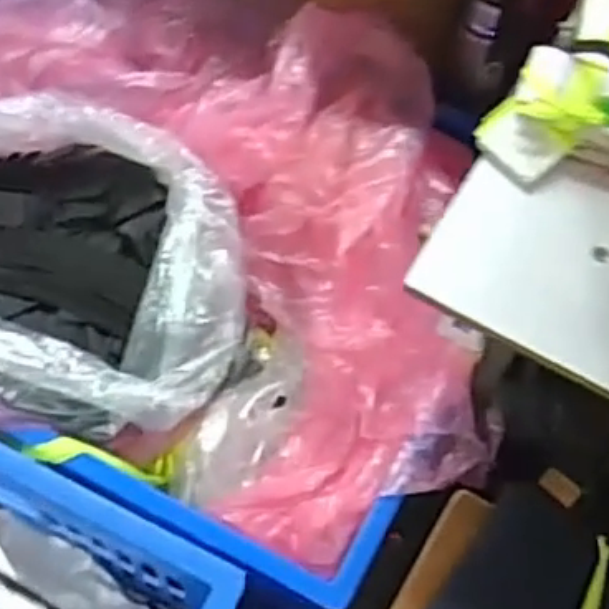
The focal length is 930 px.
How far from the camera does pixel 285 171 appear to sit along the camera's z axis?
1.089 m

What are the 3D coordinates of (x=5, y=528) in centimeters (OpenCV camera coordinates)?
(-31.8, 23.8, 99.4)

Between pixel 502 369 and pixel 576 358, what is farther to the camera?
pixel 502 369

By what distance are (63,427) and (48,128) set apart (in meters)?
0.337

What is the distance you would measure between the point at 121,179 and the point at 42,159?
107mm

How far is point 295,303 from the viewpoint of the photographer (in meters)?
1.129

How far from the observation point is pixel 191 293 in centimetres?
105.1

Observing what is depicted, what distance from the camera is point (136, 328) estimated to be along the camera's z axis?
3.361 ft

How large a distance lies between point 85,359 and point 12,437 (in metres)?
0.108

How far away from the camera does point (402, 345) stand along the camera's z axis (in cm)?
103.1

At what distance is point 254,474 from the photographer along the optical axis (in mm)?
1051

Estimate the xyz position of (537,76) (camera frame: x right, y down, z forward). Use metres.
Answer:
(0.200, -0.196, 0.798)

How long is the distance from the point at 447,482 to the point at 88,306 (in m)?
0.430

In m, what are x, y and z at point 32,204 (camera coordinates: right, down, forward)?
(-0.320, -0.118, 1.091)

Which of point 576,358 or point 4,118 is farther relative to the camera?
point 4,118

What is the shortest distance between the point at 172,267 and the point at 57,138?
19.9 cm

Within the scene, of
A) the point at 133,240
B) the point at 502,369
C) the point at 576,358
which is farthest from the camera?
the point at 133,240

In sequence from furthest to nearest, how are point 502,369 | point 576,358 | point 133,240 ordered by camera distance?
point 133,240 > point 502,369 > point 576,358

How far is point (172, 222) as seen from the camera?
42.04 inches

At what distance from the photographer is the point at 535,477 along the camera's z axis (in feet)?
4.150

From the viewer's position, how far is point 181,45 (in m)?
1.176

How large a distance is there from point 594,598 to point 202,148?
63.6 centimetres
